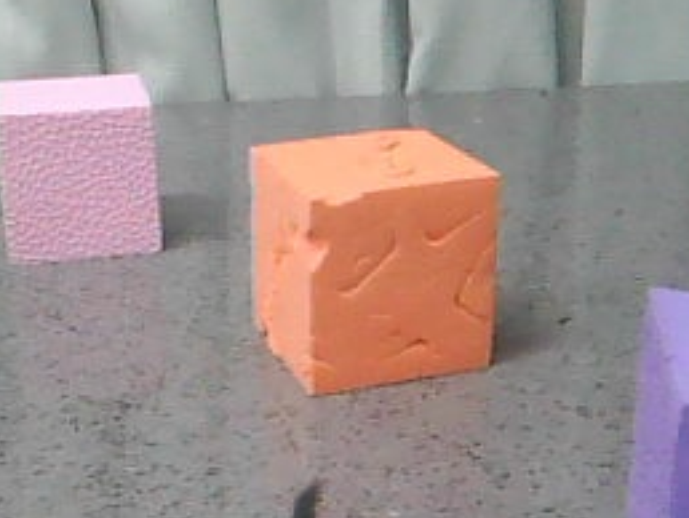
Query: Give the depth of point (671, 73) relative to the camera.
Result: As far as I can tell, point (671, 73) is 30.5 inches from the camera.
Query: Give the depth of point (535, 503) relative to the camera.
Result: As far as I can tell, point (535, 503) is 13.1 inches from the camera.
Query: Give the depth of point (70, 156) relative to the camera.
Result: As far as I can tell, point (70, 156) is 19.5 inches from the camera.
Query: Give the depth of point (508, 300) relative to the camera.
Result: As far as I can tell, point (508, 300) is 18.2 inches from the camera.
Query: Give the depth of point (311, 228) relative to the camera.
Result: As far as I can tell, point (311, 228) is 14.7 inches from the camera.
